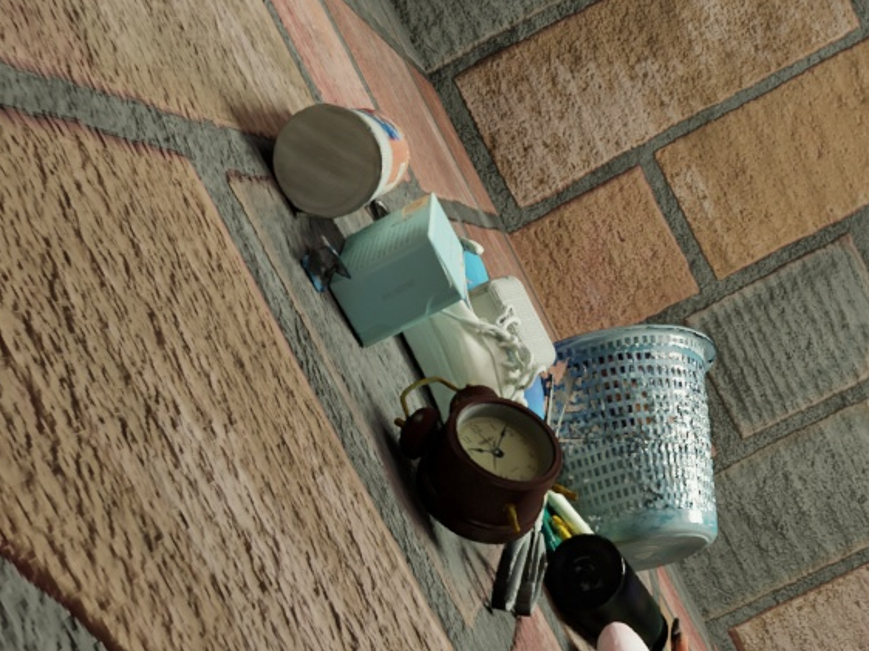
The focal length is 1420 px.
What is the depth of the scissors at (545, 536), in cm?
95.7
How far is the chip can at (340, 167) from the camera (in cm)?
100.5
